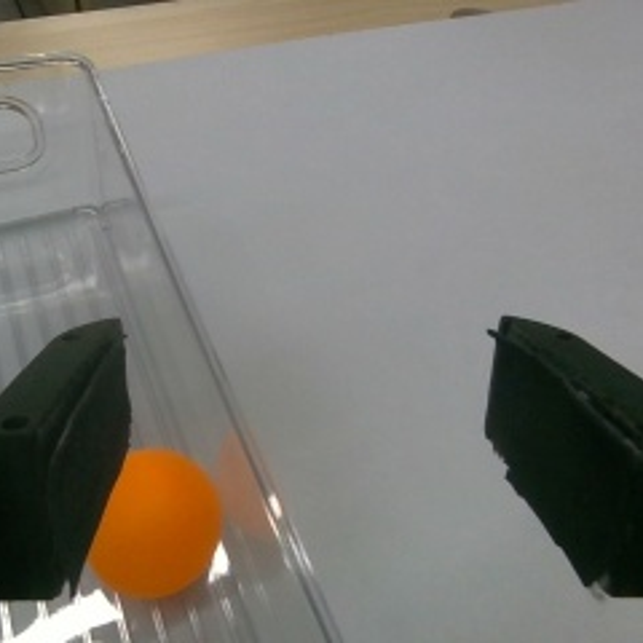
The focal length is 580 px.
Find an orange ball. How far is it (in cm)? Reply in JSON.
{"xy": [162, 523], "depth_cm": 15.6}
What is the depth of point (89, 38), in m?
0.377
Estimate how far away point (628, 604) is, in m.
0.191
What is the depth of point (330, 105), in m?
0.331
